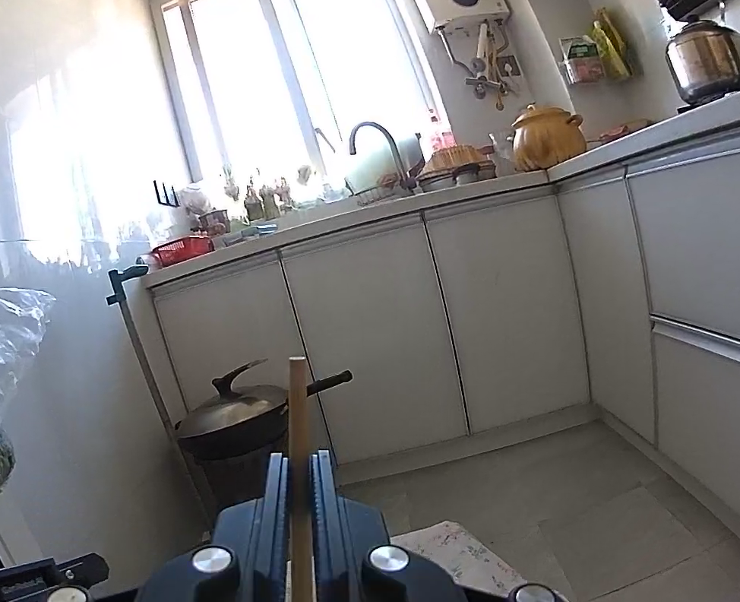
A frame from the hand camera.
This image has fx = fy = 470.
- Give me the depth of the spot at pixel (x=55, y=435).
- 0.69 m
- Give me the depth of the spot at pixel (x=53, y=471).
- 0.65 m
- Give me the depth of the spot at pixel (x=251, y=374).
- 1.26 m
- Give me the depth of the spot at pixel (x=162, y=305).
- 1.25 m
- Give me the depth of the spot at pixel (x=527, y=349).
- 1.29 m
